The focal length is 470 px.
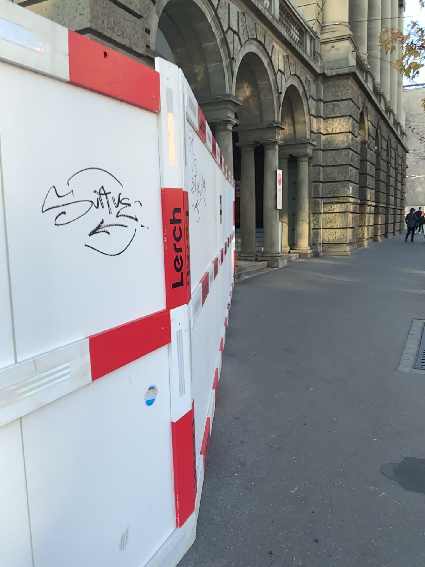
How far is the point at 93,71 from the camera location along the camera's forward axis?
1.50 meters

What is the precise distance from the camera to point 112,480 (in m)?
1.70

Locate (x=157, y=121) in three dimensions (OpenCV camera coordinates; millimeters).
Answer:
(-211, -604, 1836)

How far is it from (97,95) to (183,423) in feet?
4.58

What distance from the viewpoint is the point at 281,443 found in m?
3.12

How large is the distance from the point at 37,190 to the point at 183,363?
1.06 metres

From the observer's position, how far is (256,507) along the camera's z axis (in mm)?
2449

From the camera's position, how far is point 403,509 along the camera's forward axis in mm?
2426

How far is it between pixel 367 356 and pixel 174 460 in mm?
3252

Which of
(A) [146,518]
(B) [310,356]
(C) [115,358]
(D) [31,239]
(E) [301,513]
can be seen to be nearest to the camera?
(D) [31,239]

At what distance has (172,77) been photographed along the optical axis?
1919 mm

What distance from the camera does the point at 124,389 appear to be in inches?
68.4

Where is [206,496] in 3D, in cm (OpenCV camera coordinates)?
(-3, 118, 254)

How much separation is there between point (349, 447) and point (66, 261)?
2.38 m

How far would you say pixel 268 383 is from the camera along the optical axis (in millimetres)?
4168

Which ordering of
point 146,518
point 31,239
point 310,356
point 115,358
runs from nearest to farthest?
point 31,239, point 115,358, point 146,518, point 310,356

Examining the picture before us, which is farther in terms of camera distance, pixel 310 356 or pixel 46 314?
pixel 310 356

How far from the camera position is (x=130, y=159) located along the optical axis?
172 centimetres

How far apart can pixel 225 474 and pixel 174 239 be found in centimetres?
147

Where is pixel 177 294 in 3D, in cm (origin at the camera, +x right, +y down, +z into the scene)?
(-15, 8, 205)

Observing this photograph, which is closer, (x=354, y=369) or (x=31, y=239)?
(x=31, y=239)

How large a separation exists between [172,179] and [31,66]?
0.83 meters

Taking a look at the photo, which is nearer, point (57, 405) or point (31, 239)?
point (31, 239)
